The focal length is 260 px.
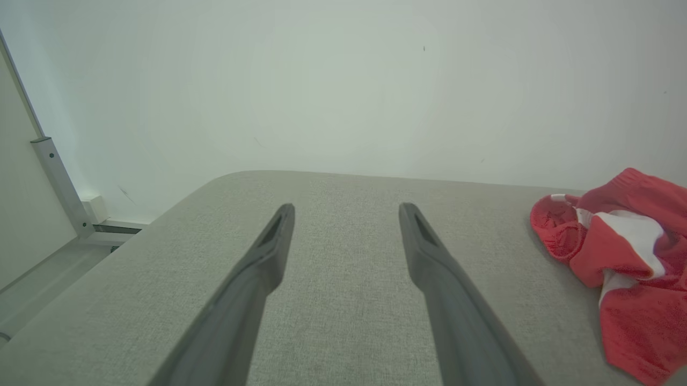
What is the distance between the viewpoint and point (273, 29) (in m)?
0.573

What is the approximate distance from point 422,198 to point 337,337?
269 mm

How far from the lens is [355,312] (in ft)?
0.784

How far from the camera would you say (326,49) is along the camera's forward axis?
0.582 m

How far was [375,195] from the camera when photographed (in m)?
0.426

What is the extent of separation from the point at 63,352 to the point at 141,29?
2.323ft

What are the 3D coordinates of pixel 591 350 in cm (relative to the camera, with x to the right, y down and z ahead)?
(20.8, 12.4, 20.8)

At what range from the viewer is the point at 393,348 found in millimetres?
213

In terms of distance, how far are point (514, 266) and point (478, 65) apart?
1.595 ft

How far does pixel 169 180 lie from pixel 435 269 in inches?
34.90

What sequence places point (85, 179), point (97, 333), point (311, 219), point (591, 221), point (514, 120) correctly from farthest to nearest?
1. point (85, 179)
2. point (514, 120)
3. point (311, 219)
4. point (591, 221)
5. point (97, 333)

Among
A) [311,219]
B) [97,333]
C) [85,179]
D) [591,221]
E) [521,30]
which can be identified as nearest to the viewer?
[97,333]

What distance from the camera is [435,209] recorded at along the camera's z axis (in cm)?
38.7

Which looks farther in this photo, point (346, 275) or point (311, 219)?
point (311, 219)

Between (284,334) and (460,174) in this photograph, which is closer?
(284,334)

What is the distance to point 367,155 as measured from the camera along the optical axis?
683 millimetres

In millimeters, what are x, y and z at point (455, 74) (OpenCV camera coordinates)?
(248, -295, 581)

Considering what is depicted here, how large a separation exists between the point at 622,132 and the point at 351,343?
0.821 meters

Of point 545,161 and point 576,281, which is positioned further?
point 545,161

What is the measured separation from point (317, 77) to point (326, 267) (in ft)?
1.622

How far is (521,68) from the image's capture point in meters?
0.563

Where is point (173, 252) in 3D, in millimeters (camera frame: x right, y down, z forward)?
(-209, 58, 312)

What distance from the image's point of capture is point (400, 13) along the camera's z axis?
0.540 meters
